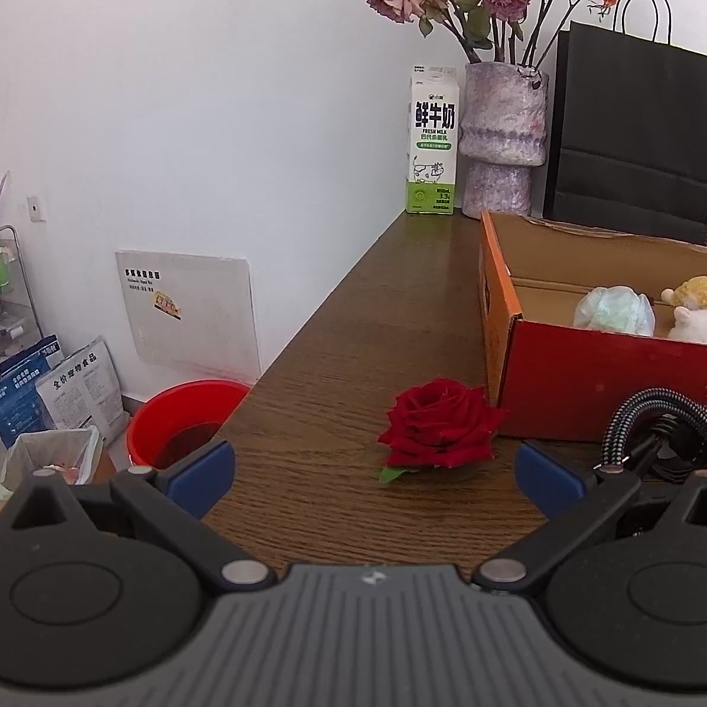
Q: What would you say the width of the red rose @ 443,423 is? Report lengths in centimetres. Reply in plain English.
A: From the image, the width of the red rose @ 443,423 is estimated at 5.3 cm.
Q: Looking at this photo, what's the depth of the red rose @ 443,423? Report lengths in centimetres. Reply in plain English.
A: From the viewpoint of this photo, the red rose @ 443,423 is 19.5 cm away.
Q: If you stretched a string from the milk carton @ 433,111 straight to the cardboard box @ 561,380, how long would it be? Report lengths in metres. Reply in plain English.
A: The 3D distance between the milk carton @ 433,111 and the cardboard box @ 561,380 comes to 0.519 m.
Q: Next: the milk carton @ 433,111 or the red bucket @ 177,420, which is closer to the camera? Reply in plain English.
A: Of the milk carton @ 433,111 and the red bucket @ 177,420, the one in front from the camera's view is the milk carton.
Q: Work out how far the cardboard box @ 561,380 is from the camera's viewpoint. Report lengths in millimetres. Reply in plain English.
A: Along the camera's viewing axis, the cardboard box @ 561,380 is 201 mm out.
